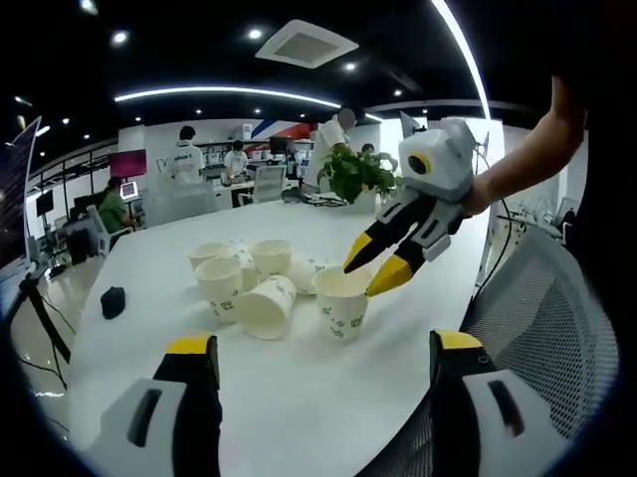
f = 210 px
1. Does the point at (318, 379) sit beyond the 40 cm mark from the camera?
no
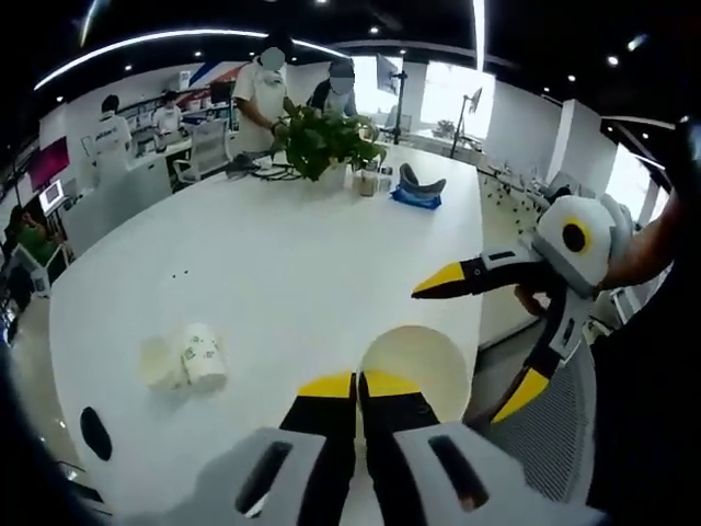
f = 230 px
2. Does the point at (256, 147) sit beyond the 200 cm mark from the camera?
no
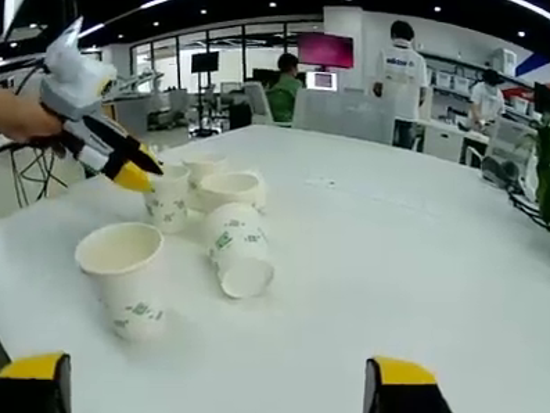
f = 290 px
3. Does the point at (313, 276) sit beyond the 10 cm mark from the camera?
yes
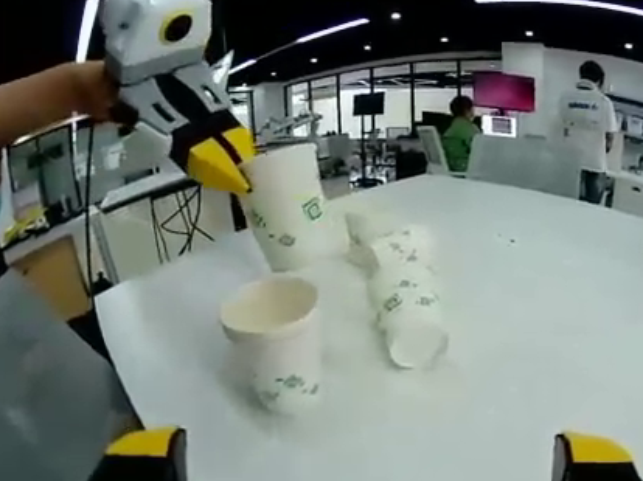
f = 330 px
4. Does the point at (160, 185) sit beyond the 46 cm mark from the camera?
yes
